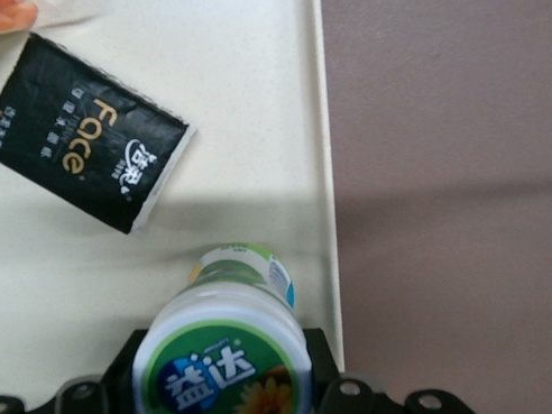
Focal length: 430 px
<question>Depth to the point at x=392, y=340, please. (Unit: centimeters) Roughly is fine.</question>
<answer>22 cm</answer>
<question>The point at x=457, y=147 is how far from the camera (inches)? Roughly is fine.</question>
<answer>8 in</answer>
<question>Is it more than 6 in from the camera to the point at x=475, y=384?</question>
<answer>Yes</answer>
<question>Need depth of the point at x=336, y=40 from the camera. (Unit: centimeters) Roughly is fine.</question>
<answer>19 cm</answer>
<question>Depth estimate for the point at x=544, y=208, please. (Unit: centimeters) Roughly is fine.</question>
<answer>21 cm</answer>
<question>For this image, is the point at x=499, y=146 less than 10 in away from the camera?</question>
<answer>Yes</answer>
